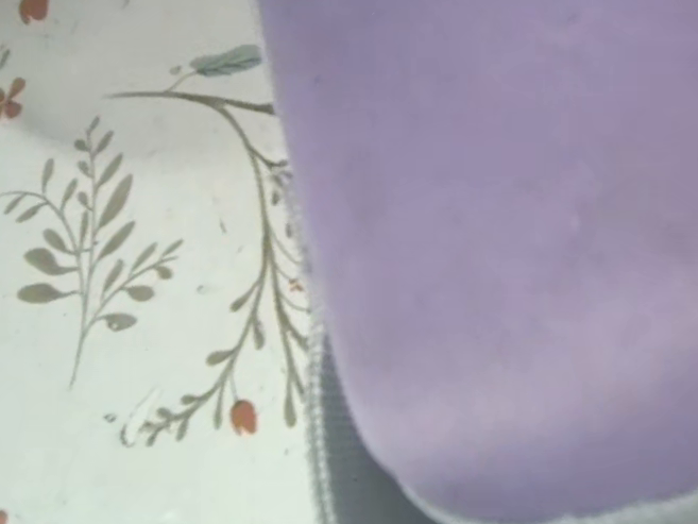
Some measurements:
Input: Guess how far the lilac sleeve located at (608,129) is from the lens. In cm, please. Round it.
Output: Approximately 7 cm
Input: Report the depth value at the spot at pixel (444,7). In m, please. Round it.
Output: Approximately 0.08 m
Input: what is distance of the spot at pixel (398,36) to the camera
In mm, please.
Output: Approximately 87 mm
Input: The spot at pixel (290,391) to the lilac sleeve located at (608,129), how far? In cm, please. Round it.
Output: Approximately 8 cm
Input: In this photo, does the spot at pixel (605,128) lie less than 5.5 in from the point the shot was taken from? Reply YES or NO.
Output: YES
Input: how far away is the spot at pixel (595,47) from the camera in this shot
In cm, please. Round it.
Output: Approximately 8 cm
